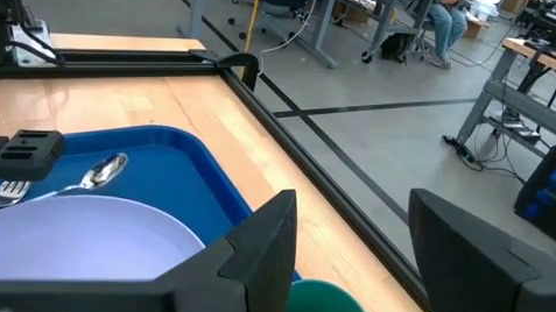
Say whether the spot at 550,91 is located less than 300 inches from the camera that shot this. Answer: Yes.
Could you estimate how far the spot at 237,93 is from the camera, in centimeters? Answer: Roughly 71.5 centimeters.
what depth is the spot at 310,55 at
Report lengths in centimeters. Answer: Roughly 348.7 centimeters.
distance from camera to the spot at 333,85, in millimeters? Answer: Roughly 3054 millimeters.
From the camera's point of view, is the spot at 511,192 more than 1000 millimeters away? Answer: Yes.
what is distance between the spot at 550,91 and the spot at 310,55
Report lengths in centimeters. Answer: Roughly 212.7 centimeters.
